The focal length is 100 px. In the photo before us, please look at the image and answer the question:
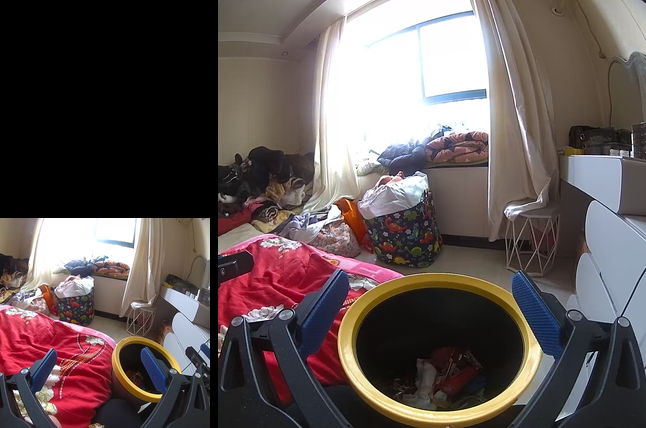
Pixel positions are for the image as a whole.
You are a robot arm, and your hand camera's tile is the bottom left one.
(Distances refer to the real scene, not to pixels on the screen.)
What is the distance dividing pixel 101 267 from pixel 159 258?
83.5 cm

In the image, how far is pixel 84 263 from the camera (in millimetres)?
1356

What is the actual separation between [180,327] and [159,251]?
960mm

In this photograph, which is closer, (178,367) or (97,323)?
(178,367)

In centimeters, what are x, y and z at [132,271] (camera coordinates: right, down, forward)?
(35.5, -63.5, 112.9)

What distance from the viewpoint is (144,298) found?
1.273m

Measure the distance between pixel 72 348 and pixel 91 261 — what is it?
4.736 ft

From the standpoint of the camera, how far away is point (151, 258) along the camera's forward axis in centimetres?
93.9

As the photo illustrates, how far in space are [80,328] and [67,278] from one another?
3.224ft

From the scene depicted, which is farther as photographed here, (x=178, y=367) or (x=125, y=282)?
(x=125, y=282)

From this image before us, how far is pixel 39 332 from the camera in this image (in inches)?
13.20

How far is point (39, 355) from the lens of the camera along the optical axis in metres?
0.259

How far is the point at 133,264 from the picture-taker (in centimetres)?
108.5

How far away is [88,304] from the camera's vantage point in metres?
1.260

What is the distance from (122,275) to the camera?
1329mm

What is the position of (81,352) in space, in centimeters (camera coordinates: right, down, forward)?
(-7.6, 9.8, 32.6)

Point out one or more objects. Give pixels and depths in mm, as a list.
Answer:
- dinosaur-print laundry basket (76, 308): 1197 mm
- red floral blanket (19, 342): 263 mm
